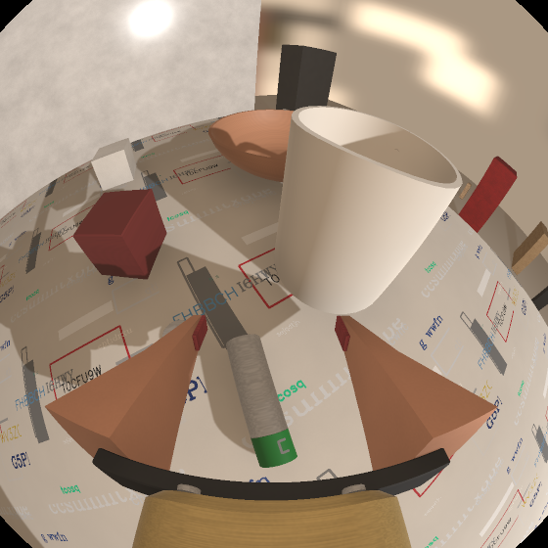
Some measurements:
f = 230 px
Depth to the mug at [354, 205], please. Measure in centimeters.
about 7.5 cm
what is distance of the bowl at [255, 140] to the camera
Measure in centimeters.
about 25.1 cm
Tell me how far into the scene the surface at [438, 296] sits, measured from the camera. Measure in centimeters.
about 15.1 cm
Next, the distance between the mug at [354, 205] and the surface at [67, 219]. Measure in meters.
about 0.277 m
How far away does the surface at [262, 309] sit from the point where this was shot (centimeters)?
about 13.6 cm
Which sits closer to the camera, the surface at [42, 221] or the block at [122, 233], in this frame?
the block at [122, 233]
